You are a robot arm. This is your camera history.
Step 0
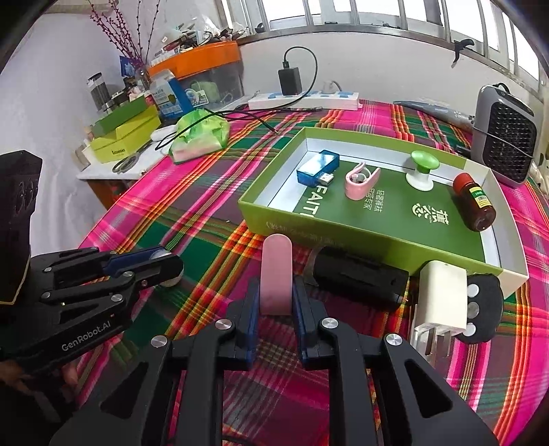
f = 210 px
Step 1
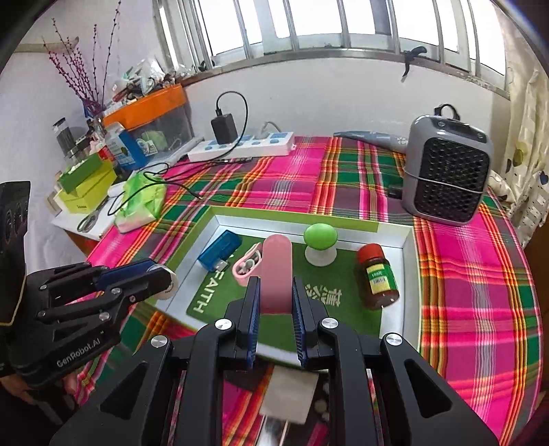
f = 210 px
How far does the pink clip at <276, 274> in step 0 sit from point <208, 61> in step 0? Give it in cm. It's about 60.7 centimeters.
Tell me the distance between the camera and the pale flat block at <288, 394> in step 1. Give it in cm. Somewhere near 10.9 centimeters.
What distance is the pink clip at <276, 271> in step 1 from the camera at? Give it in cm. Somewhere near 11.5 centimeters.
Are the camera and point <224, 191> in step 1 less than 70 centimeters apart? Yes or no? Yes.
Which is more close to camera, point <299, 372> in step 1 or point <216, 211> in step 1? Closer: point <299, 372> in step 1
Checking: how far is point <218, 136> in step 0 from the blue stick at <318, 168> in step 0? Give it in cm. Close to 18.4 centimeters.
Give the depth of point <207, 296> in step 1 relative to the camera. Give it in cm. It's 20.8 centimeters away.
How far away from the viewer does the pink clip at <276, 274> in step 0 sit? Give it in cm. I'd say 11.3 centimeters.
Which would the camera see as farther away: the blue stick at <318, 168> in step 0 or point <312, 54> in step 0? I think point <312, 54> in step 0.
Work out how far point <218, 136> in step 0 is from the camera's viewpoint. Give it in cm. It's roughly 29.8 centimeters from the lens.
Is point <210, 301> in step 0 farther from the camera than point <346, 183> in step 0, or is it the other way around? Probably point <346, 183> in step 0.
